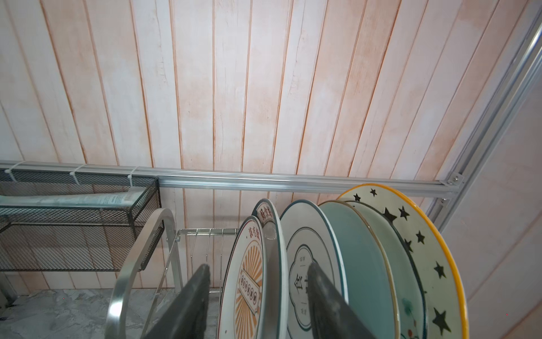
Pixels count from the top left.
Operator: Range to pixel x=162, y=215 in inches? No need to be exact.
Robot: ~11 inches
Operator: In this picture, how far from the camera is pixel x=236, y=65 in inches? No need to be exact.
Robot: ~15 inches
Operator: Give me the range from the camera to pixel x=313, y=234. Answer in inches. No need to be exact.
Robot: ~9 inches
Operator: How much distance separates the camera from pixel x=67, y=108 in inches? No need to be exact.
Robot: ~15 inches
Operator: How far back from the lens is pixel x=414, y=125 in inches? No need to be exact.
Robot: ~18 inches
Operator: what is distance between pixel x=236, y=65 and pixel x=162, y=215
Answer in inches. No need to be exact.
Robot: ~12 inches
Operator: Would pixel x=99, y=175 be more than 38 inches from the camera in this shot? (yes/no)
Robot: No
